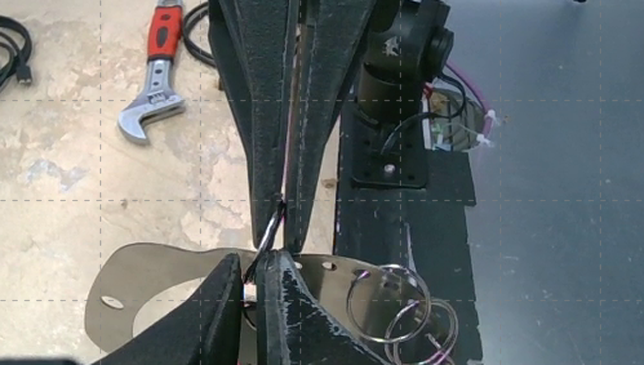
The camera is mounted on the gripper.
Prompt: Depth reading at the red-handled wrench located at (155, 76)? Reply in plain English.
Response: That's 58.3 cm.

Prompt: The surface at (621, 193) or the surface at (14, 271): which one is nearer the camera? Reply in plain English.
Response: Going with the surface at (14, 271).

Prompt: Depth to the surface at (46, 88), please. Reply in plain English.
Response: I'd estimate 57.8 cm.

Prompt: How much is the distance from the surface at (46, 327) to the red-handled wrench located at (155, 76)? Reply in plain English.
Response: Around 28.6 cm.

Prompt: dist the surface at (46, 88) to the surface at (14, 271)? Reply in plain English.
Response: approx 23.0 cm

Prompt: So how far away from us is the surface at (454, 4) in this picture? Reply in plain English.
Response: 71.7 cm or so.

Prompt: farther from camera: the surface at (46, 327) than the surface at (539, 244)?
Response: no

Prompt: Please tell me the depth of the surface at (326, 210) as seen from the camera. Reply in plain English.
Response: Somewhere near 49.9 cm.

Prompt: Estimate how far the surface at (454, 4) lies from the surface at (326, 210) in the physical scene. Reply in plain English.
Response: 37.4 cm

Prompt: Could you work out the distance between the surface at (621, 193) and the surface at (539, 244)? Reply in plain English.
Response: They're about 10.8 cm apart.

